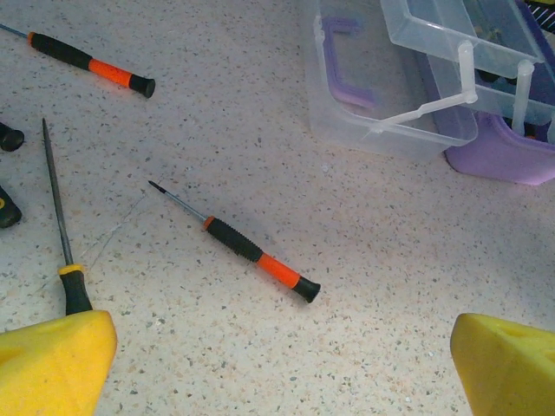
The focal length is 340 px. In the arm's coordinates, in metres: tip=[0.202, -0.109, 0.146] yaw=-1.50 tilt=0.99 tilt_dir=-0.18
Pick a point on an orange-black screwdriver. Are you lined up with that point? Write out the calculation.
Orange-black screwdriver: pixel (257, 251)
Spot straight below the gripper: (202, 357)
Error right in the image ≈ 0.029 m
Error up in the image ≈ 0.068 m
Image right, in the arm's axes = (cos(yaw), sin(yaw)) = (cos(-1.50), sin(-1.50)) = (0.071, -0.997)
Image up, in the arm's axes = (-sin(yaw), cos(yaw)) = (0.997, 0.071)
Move = error right × image right + error up × image up = 0.029 × (0.071, -0.997) + 0.068 × (0.997, 0.071) = (0.070, -0.024) m
Goal = tip + move = (0.202, -0.109) + (0.070, -0.024) = (0.272, -0.133) m
Length of the move = √(0.070² + (-0.024)²) = 0.074 m
Lined up (within 0.02 m)? 0.074 ≥ 0.02, so no
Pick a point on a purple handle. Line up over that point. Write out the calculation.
Purple handle: pixel (332, 62)
Spot straight below the gripper: (202, 357)
Error right in the image ≈ 0.105 m
Error up in the image ≈ 0.297 m
Image right, in the arm's axes = (cos(yaw), sin(yaw)) = (cos(-1.50), sin(-1.50)) = (0.071, -0.997)
Image up, in the arm's axes = (-sin(yaw), cos(yaw)) = (0.997, 0.071)
Move = error right × image right + error up × image up = 0.105 × (0.071, -0.997) + 0.297 × (0.997, 0.071) = (0.304, -0.084) m
Goal = tip + move = (0.202, -0.109) + (0.304, -0.084) = (0.506, -0.193) m
Length of the move = √(0.304² + (-0.084)²) = 0.315 m
Lined up to begin with (within 0.02 m)? 0.315 ≥ 0.02, so no
